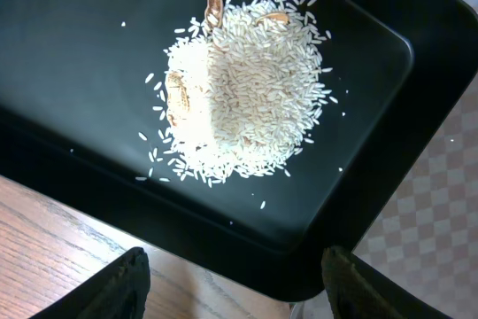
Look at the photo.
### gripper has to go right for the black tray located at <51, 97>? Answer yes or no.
no

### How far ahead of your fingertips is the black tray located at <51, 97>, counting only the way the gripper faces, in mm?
104 mm

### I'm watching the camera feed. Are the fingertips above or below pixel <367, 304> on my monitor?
above

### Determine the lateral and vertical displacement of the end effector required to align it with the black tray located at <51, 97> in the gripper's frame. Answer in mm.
left by 112 mm / up by 30 mm

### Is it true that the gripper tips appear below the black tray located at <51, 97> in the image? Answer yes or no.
yes

